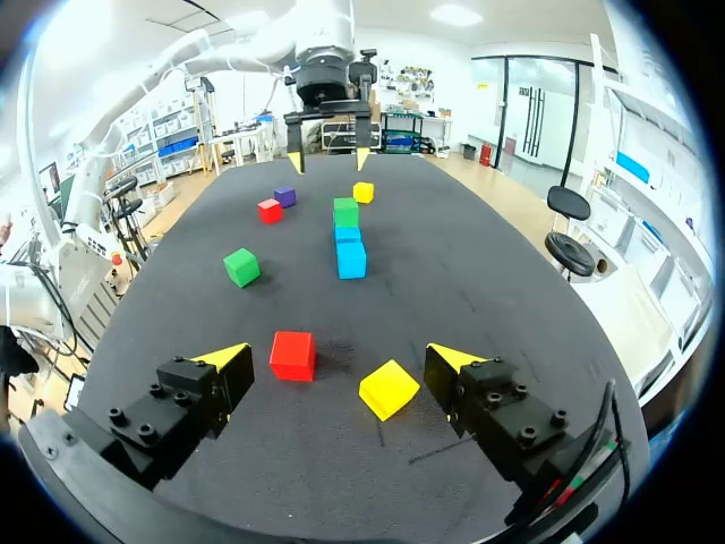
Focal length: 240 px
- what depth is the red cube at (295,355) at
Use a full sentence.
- The estimated depth of the red cube at (295,355) from the camera is 0.17 meters.
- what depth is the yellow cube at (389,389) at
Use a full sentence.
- The estimated depth of the yellow cube at (389,389) from the camera is 0.14 meters.
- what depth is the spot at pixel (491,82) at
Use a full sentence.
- The estimated depth of the spot at pixel (491,82) from the camera is 2.98 meters.
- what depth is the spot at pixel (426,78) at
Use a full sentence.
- The estimated depth of the spot at pixel (426,78) from the camera is 3.38 meters.
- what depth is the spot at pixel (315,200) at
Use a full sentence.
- The estimated depth of the spot at pixel (315,200) from the camera is 0.45 meters.
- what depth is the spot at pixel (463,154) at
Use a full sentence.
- The estimated depth of the spot at pixel (463,154) from the camera is 4.12 meters.
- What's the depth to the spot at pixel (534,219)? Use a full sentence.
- Measured from the camera, the spot at pixel (534,219) is 2.13 meters away.
